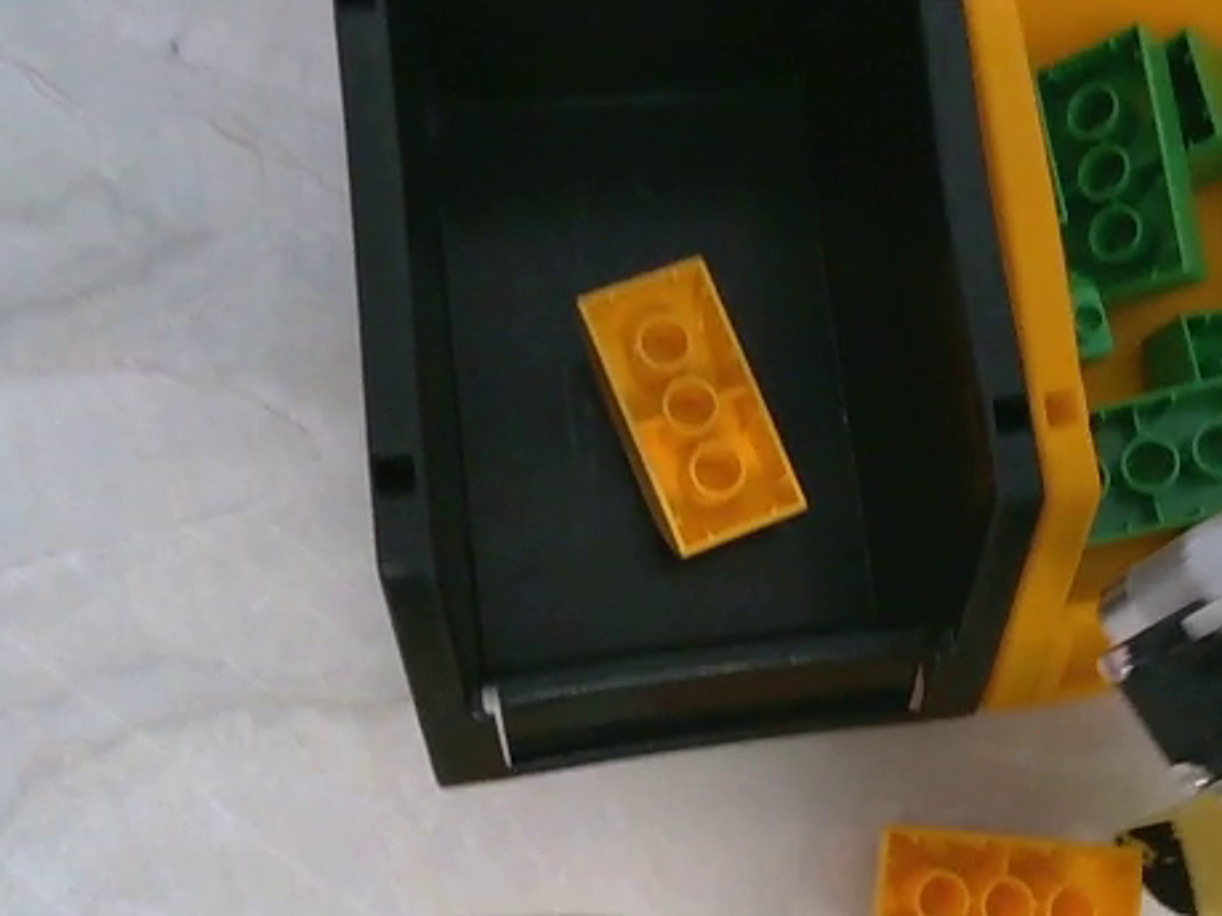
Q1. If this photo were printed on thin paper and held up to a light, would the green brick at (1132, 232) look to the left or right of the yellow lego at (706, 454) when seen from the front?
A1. right

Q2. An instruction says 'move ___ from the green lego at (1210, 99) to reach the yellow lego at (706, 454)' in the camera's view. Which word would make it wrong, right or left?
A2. right

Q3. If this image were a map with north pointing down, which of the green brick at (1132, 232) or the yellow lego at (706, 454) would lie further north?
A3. the yellow lego

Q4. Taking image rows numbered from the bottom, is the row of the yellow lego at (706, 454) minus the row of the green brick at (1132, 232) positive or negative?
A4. negative

